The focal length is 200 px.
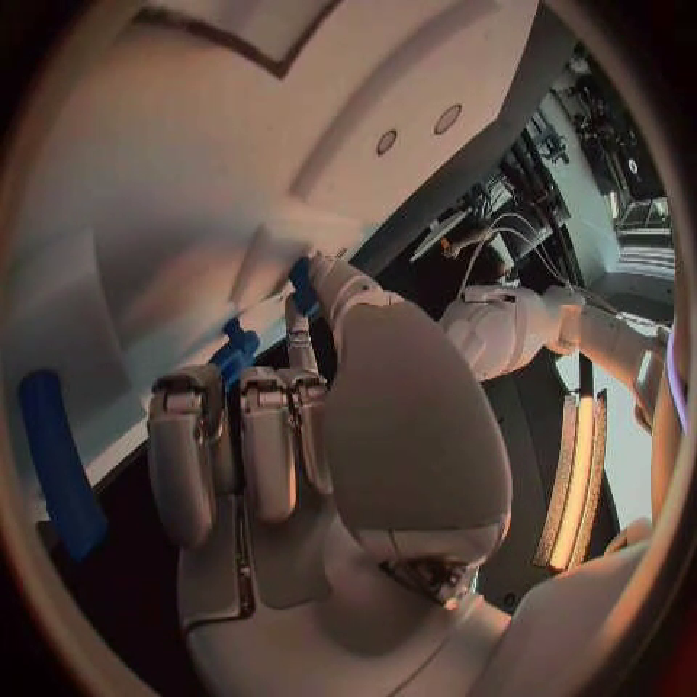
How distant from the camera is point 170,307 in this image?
0.067 metres

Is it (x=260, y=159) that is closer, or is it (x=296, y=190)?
(x=260, y=159)

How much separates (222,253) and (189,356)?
8.2 cm

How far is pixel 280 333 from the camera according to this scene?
0.977 ft

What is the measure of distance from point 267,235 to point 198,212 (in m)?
0.039

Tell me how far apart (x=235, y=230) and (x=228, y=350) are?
0.361 ft

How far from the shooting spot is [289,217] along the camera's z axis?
86 millimetres

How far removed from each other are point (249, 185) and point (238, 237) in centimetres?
2.3

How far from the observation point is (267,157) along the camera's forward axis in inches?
2.01

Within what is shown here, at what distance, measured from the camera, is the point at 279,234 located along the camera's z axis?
0.089 meters

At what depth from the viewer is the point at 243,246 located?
8.0 centimetres

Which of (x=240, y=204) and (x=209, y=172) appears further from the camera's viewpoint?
(x=240, y=204)

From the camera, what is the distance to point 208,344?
12.8cm

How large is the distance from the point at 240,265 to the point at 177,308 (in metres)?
0.036

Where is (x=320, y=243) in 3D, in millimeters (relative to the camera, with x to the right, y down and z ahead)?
(-17, -58, 128)

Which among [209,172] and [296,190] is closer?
[209,172]

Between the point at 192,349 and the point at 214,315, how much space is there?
0.097 ft

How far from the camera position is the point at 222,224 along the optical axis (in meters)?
0.060

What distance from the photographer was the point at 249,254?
0.088 m

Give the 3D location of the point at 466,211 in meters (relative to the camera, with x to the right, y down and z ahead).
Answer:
(0.852, -0.762, 1.079)

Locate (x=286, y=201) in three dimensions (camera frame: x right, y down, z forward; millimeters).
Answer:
(-26, -53, 76)
